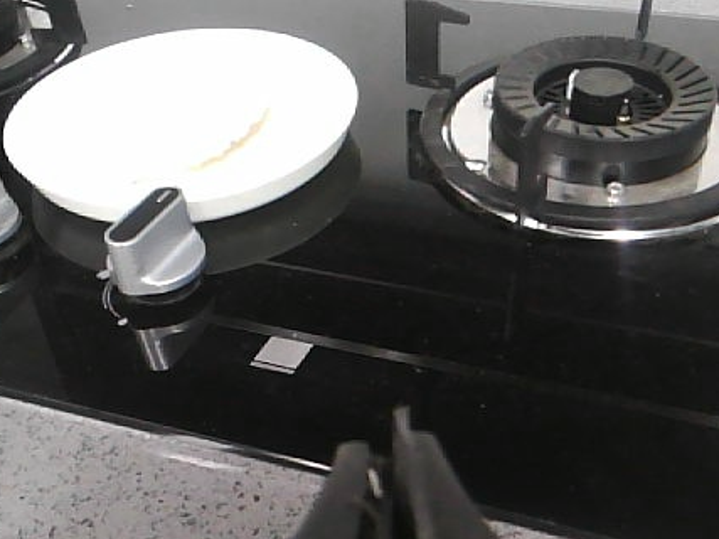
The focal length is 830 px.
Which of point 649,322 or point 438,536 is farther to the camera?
point 649,322

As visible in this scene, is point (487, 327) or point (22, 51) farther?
point (22, 51)

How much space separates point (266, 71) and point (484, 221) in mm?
174

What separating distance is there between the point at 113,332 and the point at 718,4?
1.543 feet

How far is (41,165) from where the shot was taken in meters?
0.409

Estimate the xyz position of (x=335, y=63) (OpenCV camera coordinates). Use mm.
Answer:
(-13, -116, 470)

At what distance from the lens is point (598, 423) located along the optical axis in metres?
0.297

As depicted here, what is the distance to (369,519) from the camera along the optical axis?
90 millimetres

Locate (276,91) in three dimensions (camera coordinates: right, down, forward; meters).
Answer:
(-0.047, -0.101, 0.473)

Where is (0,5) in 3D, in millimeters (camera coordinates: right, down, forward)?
(-223, -164, 525)

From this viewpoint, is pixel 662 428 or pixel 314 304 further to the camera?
pixel 314 304

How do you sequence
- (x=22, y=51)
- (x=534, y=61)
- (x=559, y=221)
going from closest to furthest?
(x=559, y=221), (x=534, y=61), (x=22, y=51)

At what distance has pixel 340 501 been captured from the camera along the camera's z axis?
0.306 feet

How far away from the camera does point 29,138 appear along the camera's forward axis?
0.428m

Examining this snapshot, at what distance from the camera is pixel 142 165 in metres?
0.432

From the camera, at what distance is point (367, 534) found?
8.8 centimetres

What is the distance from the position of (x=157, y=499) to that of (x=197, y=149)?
20.2cm

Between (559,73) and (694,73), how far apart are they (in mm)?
67

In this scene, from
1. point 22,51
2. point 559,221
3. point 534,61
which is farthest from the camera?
point 22,51

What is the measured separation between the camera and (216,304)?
357mm

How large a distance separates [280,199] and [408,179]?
0.066 m

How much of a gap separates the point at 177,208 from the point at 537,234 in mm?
162

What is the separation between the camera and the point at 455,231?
38.7 cm
